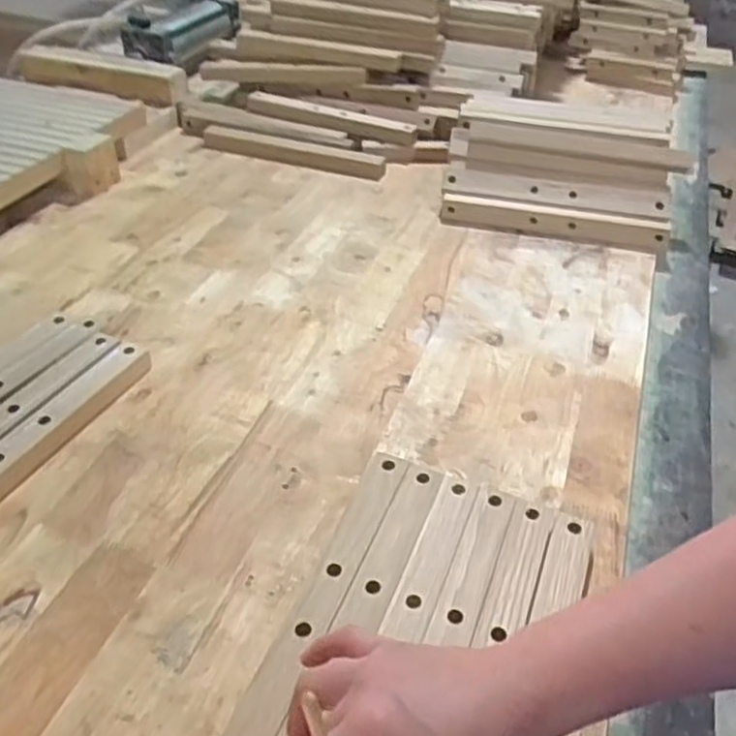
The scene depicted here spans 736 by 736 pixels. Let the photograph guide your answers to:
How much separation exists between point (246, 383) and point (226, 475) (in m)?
0.128

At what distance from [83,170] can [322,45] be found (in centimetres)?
45.9

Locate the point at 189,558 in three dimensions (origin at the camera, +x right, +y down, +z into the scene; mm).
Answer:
(-145, 154, 579)

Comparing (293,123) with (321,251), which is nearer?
(321,251)

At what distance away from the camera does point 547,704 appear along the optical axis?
1.053ft

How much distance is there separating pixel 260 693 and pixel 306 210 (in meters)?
0.701

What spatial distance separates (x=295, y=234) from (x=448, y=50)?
49.3 centimetres

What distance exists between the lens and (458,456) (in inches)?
26.46

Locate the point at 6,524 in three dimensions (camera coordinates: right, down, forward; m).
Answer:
(-0.300, 0.130, 0.593)

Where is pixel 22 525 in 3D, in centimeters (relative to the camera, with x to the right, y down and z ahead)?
(-28.7, 13.1, 59.4)

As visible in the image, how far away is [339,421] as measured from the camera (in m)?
0.700

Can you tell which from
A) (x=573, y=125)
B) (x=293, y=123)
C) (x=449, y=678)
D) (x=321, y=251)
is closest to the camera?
(x=449, y=678)

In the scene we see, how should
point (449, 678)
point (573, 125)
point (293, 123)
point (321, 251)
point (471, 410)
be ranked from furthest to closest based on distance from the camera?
point (293, 123) > point (573, 125) > point (321, 251) > point (471, 410) > point (449, 678)

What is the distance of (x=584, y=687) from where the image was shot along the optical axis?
0.322 metres

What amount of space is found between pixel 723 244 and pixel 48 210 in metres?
2.200

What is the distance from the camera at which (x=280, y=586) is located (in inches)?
22.10

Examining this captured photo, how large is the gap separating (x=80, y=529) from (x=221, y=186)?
0.626 metres

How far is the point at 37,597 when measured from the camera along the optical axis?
1.787 ft

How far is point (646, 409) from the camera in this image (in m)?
0.756

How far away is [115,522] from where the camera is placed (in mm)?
603

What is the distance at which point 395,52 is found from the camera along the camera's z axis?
3.884 feet

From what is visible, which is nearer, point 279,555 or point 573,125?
point 279,555

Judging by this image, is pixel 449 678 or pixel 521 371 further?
pixel 521 371
